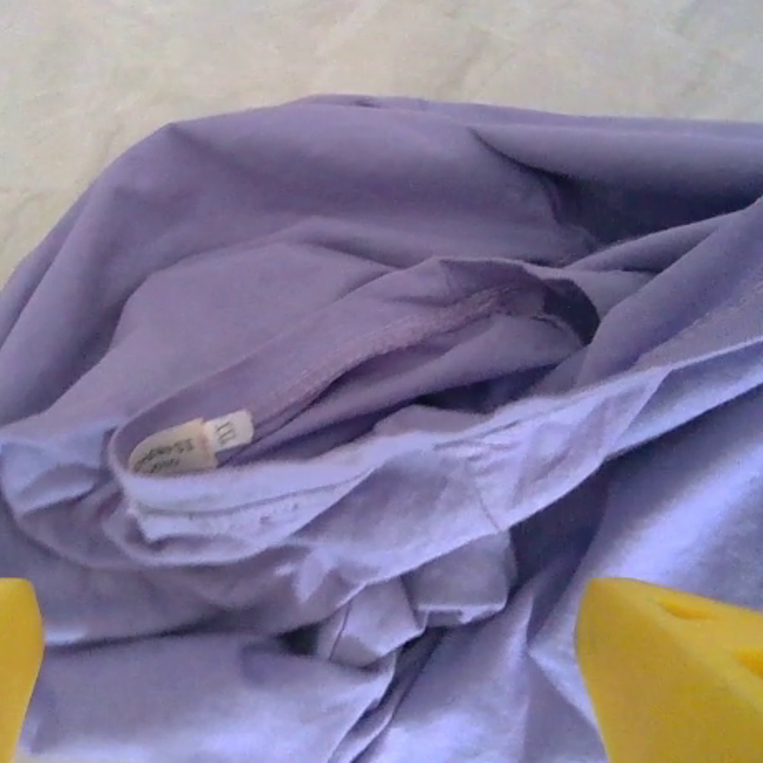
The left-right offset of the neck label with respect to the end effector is 3.4 cm left.
